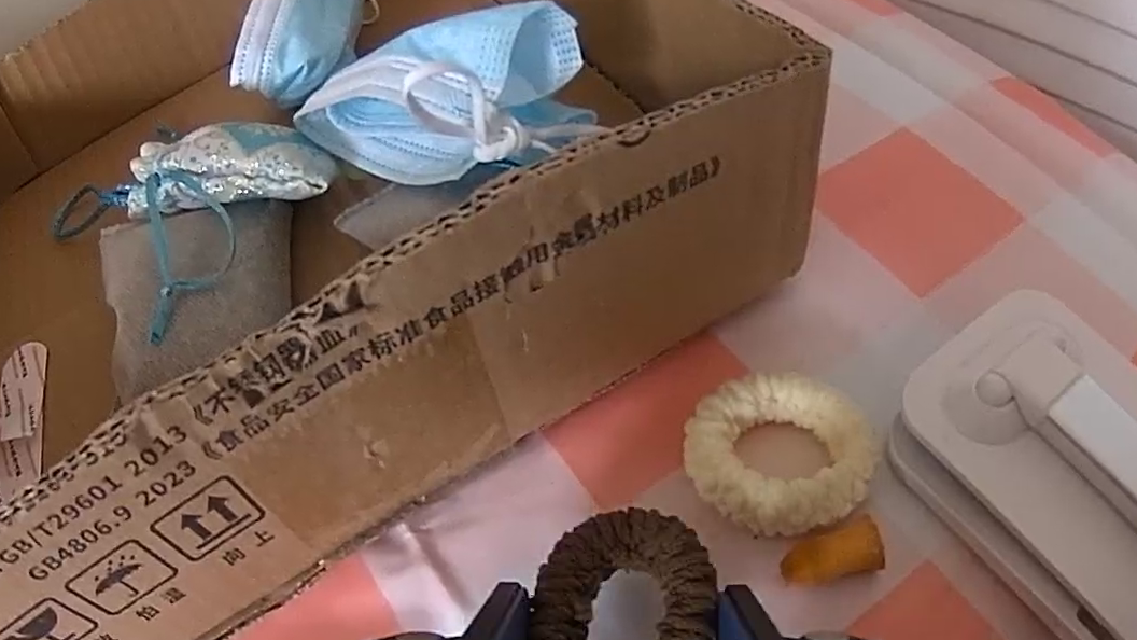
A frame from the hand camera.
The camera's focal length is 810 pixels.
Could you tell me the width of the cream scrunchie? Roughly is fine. approx. 5 cm
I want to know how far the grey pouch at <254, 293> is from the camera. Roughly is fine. approx. 20 cm
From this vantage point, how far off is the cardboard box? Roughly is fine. approx. 15 cm
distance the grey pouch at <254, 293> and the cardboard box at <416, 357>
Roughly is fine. approx. 8 cm
